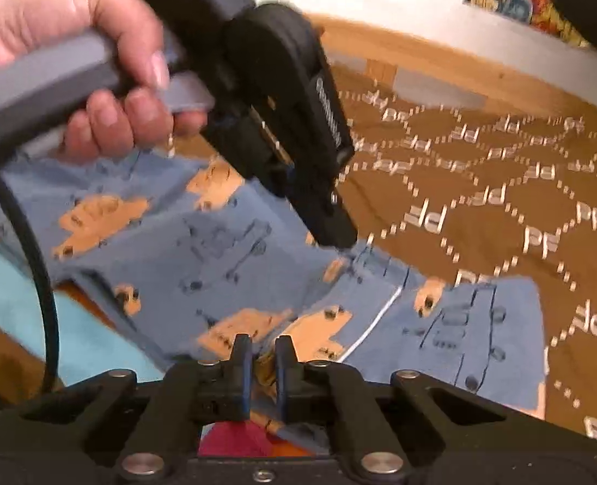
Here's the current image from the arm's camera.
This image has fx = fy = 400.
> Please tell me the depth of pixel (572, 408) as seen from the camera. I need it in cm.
18.0cm, roughly.
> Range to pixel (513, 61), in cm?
That's 53.8cm.
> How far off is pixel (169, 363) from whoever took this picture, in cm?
17.7cm or so.
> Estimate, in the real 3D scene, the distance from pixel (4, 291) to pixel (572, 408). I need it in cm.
33.7cm or so.
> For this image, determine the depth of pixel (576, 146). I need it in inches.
I'd estimate 15.6in.
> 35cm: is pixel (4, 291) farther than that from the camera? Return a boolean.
False
